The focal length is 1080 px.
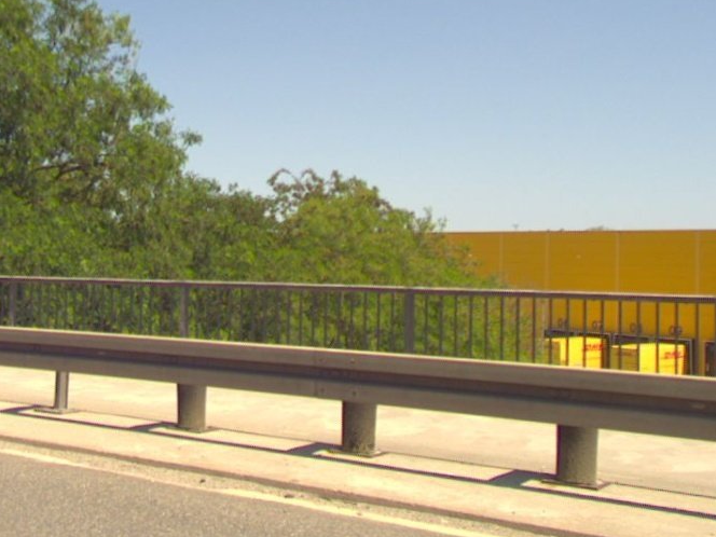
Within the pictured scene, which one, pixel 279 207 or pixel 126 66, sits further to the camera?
pixel 279 207

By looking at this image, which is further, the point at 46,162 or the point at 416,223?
the point at 416,223

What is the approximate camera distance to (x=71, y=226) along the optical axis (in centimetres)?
2037

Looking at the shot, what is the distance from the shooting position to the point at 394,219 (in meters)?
38.3

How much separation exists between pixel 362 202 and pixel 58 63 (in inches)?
560

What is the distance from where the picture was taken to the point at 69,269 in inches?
764

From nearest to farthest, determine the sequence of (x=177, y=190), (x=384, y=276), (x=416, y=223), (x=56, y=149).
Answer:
(x=56, y=149)
(x=177, y=190)
(x=384, y=276)
(x=416, y=223)

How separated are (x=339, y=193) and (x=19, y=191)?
20.0 m

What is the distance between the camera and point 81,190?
932 inches

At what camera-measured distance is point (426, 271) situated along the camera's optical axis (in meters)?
35.6

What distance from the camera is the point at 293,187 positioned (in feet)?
131

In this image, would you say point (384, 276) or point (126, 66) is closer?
point (126, 66)

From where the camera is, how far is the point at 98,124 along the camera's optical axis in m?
23.1

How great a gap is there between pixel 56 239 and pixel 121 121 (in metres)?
3.30

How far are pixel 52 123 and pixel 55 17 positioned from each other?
13.2 ft

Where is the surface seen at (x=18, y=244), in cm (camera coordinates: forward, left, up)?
(1756, 570, 37)

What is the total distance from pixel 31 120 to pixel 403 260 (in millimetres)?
17745

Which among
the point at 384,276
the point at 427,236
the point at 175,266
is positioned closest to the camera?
the point at 175,266

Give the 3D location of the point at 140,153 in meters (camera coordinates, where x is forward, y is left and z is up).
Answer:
(22.11, 4.51, 2.33)

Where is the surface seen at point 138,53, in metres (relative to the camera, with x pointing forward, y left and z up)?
(23.66, 4.88, 4.71)

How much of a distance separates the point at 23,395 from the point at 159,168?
40.7ft

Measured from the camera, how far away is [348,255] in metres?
30.1

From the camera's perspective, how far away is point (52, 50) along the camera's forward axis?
71.7 feet
